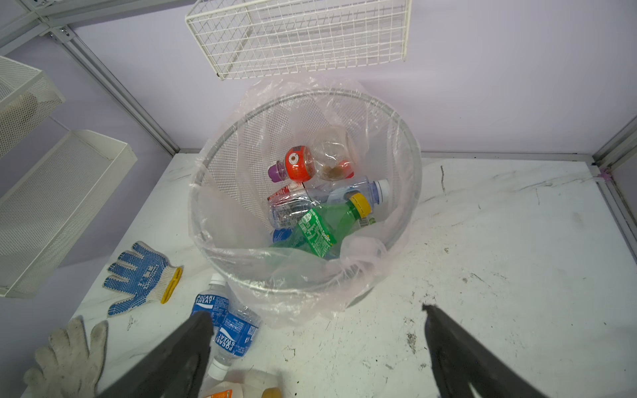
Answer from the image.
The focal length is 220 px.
What's the depth to the bin @ x=238, y=151? In millimetres, please. Number only. Answer: 325
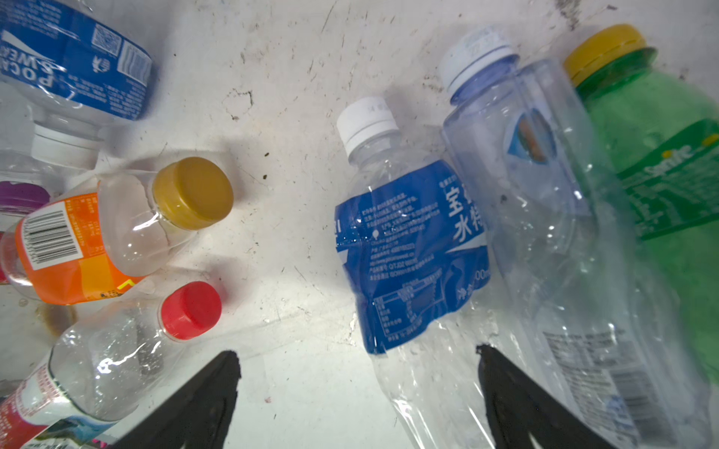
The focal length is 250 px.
What's the depth to the blue-labelled bottle @ x=408, y=249? In millimetres, please. Number only. Answer: 112
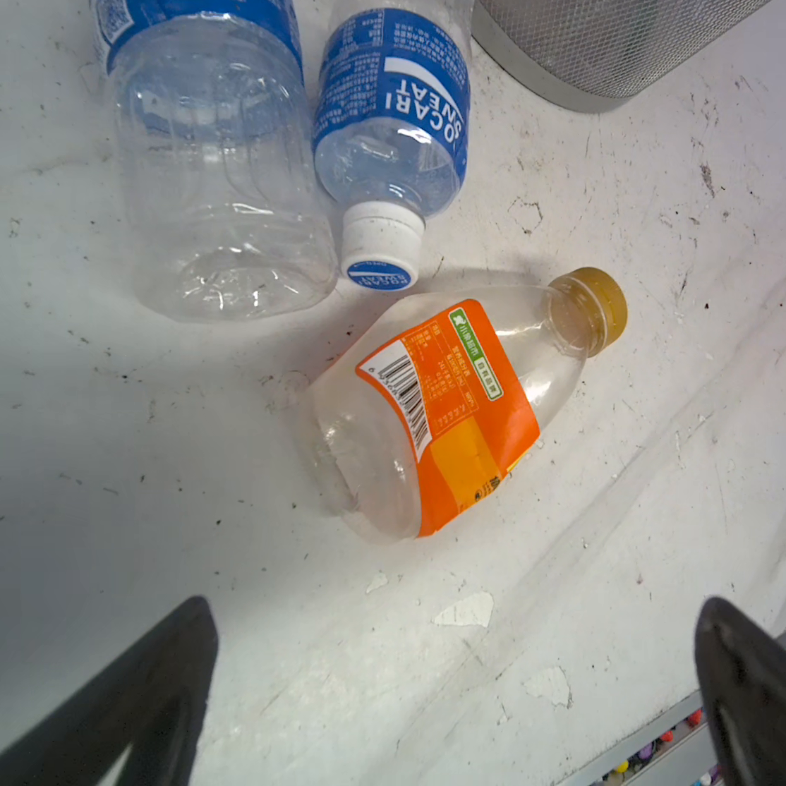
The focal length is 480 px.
What's the depth to the orange-labelled bottle @ x=456, y=409? In millimetres, please. Number only. Answer: 198
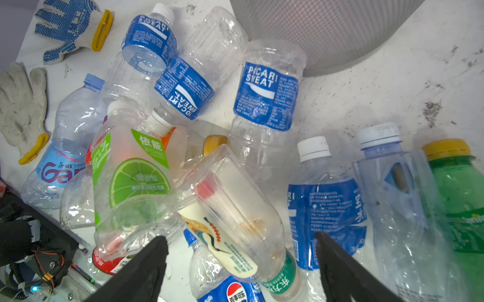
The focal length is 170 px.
What's the depth to the Pepsi bottle @ x=227, y=285? In millimetres, please. Number only. Answer: 186
